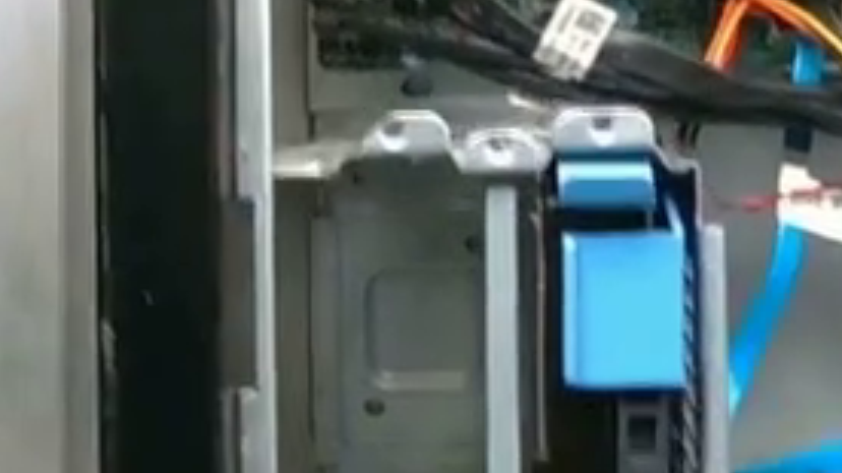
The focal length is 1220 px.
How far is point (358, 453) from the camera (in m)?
0.361
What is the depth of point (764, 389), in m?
0.368
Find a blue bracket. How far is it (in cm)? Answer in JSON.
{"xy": [626, 260], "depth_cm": 20.9}
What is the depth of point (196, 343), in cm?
19.1
